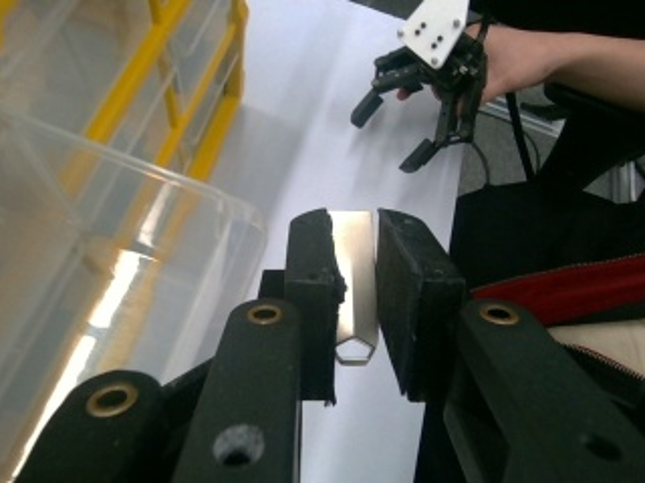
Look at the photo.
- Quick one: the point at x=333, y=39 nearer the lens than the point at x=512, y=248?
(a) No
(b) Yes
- (a)
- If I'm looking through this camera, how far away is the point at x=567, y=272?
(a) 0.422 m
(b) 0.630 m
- (a)
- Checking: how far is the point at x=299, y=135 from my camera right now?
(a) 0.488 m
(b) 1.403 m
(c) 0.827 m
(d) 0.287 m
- (a)
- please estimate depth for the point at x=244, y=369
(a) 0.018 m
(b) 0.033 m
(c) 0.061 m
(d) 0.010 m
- (c)
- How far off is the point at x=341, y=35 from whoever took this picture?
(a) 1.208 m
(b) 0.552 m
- (b)
